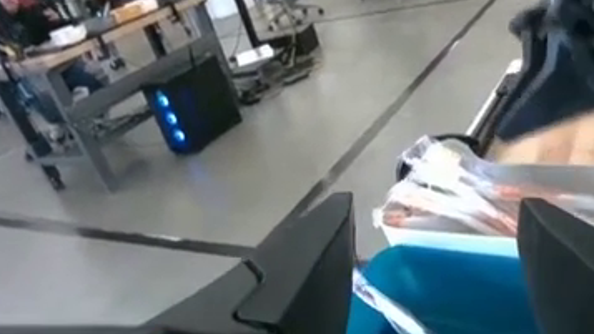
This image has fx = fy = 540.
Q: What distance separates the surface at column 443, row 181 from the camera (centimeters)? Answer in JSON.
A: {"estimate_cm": 41.8}
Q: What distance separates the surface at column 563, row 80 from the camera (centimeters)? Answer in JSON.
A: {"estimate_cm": 31.7}
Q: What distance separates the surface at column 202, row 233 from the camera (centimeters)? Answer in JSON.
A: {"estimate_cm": 263.1}
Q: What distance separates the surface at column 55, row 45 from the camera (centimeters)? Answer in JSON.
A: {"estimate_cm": 328.0}
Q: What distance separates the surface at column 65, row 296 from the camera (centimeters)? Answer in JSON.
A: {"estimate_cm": 255.0}
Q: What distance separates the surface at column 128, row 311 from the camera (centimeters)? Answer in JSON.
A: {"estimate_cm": 227.2}
